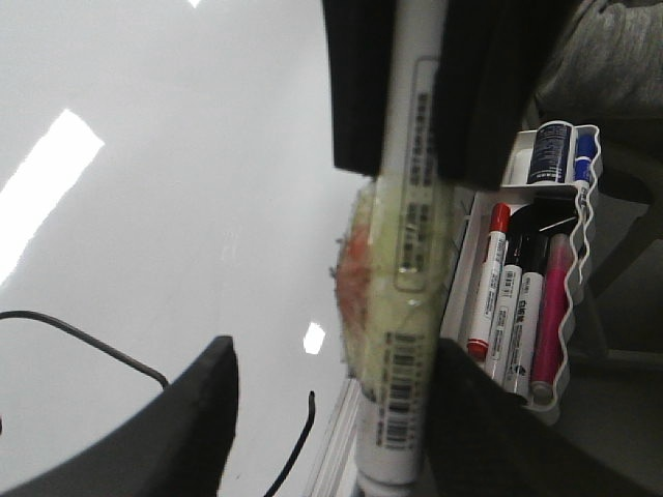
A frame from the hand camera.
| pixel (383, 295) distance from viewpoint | 9.7 cm |
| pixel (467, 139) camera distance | 8.6 cm |
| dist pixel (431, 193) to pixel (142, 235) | 17.3 cm |
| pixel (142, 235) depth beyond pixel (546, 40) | 13.2 cm |
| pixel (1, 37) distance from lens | 25.9 cm |
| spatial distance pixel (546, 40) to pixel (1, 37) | 26.9 cm |
